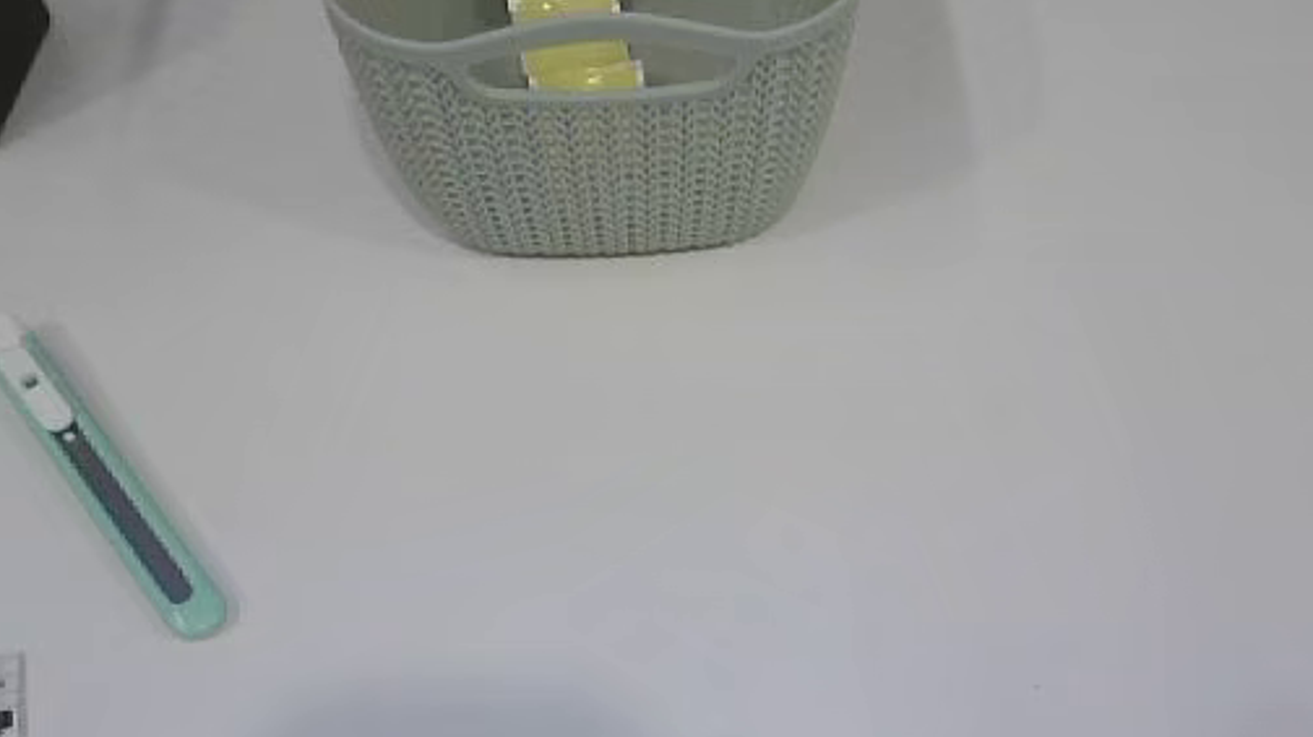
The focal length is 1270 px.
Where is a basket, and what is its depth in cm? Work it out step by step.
Position in the image: (691, 162)
Edge pixels: (366, 105), (832, 105)
Size in pixels = 832 - 366 = 466 px
True size ~ 13.2 cm
Distance = focal length * true size / size in pixels = 1270 * 13.2 / 466 = 36.0 cm
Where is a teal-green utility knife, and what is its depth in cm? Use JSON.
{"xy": [165, 566], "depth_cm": 34.4}
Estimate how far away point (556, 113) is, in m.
0.346
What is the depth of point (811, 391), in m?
0.390
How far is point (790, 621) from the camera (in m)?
0.349
